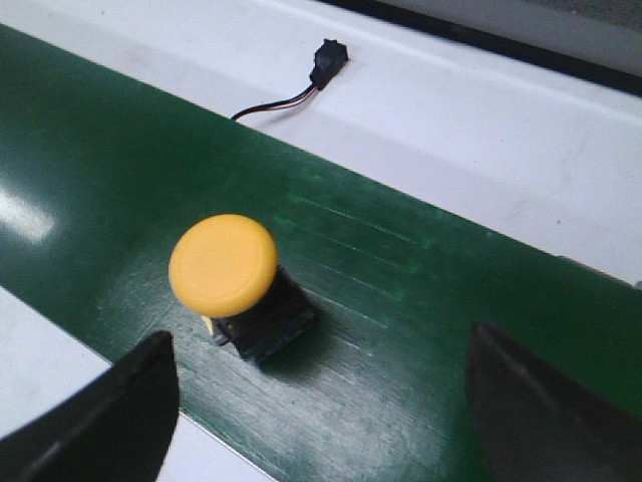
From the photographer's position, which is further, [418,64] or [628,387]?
[418,64]

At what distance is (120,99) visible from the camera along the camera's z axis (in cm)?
31.4

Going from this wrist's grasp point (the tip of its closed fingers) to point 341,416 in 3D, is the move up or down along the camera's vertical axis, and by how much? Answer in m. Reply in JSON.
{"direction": "down", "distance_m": 0.048}

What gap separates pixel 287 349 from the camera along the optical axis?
228mm

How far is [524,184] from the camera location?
324 millimetres

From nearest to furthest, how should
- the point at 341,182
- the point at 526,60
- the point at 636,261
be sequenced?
1. the point at 341,182
2. the point at 636,261
3. the point at 526,60

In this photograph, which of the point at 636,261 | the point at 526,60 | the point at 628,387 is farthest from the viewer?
the point at 526,60

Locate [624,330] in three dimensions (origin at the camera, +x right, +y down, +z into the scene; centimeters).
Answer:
(13.0, 4.3, 21.2)

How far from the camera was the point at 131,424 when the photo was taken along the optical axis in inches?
3.48

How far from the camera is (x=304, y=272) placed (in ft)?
0.800

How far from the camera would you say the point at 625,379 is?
0.204m

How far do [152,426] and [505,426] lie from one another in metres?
0.068

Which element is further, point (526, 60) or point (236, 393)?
point (526, 60)

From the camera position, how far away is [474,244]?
0.237 meters

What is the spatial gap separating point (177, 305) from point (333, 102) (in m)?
0.206

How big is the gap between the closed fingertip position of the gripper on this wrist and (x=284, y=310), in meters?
0.093

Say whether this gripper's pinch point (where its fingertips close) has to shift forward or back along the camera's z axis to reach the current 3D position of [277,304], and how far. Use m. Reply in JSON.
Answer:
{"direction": "forward", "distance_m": 0.092}

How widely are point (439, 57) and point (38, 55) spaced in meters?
0.290

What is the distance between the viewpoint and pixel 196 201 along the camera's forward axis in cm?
27.2

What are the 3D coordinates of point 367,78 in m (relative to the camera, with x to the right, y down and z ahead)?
(0.039, -0.117, 0.385)

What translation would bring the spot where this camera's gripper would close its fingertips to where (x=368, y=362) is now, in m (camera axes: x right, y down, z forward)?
(0.020, 0.027, 0.104)

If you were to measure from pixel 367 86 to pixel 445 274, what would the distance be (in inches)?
7.82

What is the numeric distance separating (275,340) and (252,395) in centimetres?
2.8

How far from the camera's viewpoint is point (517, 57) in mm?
376

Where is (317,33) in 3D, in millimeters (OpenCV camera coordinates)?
(0, -163, 415)

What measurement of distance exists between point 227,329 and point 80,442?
0.133 meters

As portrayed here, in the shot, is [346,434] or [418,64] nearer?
[346,434]
